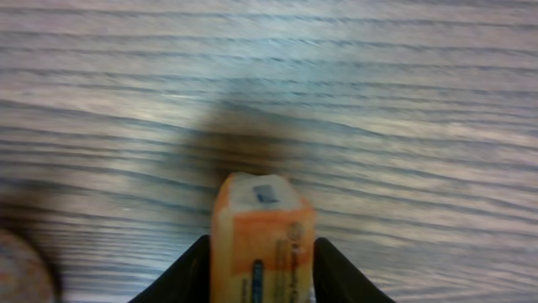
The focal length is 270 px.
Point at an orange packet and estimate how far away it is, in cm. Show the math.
Position in the image: (264, 217)
Edge pixels: (211, 237), (313, 237)
Size in pixels = 313 - 211 = 102 px
Real size ≈ 2.8 cm
Distance from the camera = focal length × real size / size in pixels = 270 × 2.8 / 102 = 7.4 cm
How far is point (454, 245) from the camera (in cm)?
12.0
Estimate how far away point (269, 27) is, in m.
0.109
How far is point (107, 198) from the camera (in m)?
0.111
